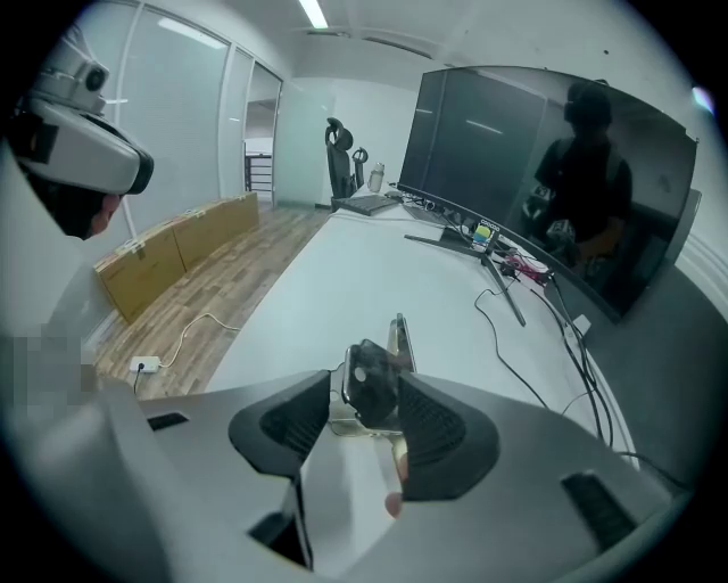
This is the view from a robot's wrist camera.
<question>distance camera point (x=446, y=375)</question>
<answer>15 cm.</answer>
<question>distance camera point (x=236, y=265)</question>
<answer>144 cm.</answer>
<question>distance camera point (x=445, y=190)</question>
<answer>36 cm.</answer>
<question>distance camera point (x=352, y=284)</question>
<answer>24 cm.</answer>
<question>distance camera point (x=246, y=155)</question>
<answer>247 cm.</answer>
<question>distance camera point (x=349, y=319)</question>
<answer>19 cm.</answer>
